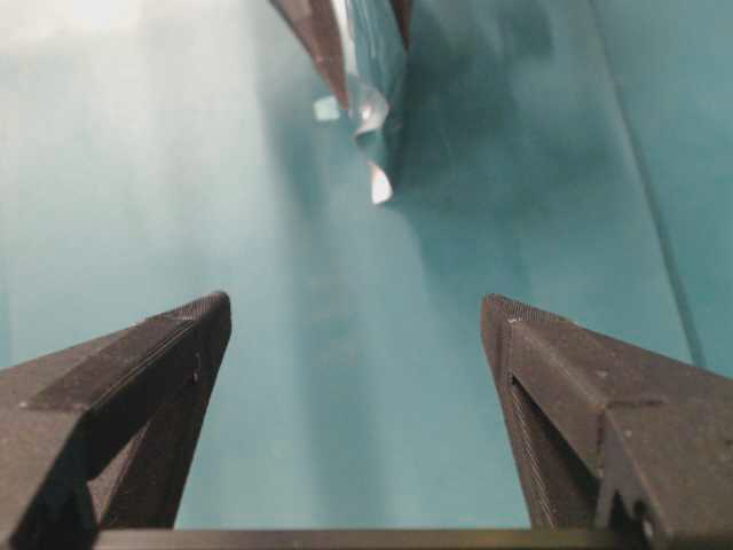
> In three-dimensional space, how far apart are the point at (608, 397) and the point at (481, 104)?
314 millimetres
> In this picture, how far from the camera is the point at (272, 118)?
395 millimetres
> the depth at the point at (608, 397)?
93 millimetres
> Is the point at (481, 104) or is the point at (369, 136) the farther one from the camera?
the point at (481, 104)
